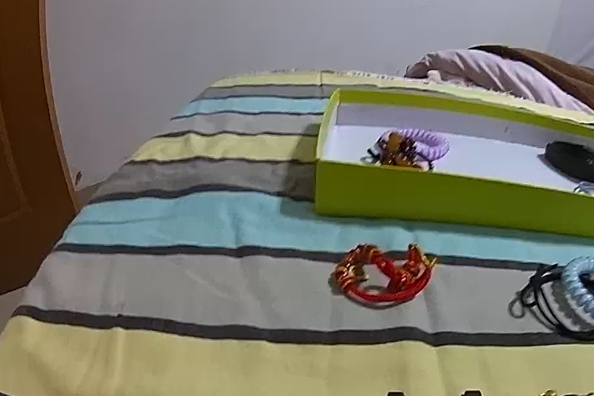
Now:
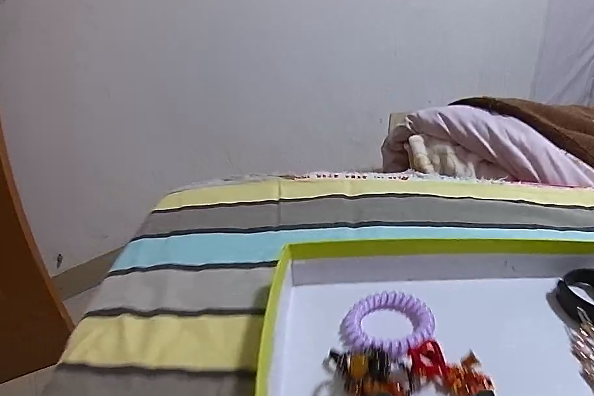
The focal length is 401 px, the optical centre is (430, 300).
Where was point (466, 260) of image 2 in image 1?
[475, 120]
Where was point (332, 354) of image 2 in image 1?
[369, 151]
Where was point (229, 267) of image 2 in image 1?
[282, 114]
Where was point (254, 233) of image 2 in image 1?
[302, 99]
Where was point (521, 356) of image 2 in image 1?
[515, 177]
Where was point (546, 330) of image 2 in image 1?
[536, 170]
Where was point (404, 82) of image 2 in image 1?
[423, 38]
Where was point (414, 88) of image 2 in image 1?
[432, 44]
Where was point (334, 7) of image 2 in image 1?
out of view
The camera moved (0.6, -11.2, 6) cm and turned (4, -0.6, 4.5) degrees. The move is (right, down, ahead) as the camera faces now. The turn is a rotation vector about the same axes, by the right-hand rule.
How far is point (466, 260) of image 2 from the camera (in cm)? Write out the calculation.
Match in image 1: (475, 120)
Lens distortion: too large to triangulate
Estimated depth ≈ 28.2 cm
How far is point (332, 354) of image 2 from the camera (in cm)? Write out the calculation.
Match in image 1: (369, 151)
Lens distortion: too large to triangulate
Estimated depth ≈ 21.3 cm
